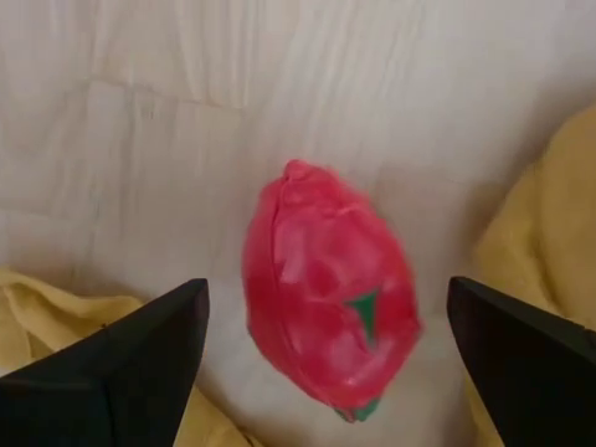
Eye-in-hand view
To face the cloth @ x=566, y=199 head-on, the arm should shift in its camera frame up.
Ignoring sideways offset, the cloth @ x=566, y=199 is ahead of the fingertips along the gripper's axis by 0.6 inches.
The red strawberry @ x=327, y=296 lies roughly 0.6 inches from the fingertips.
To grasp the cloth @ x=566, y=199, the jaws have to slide right.
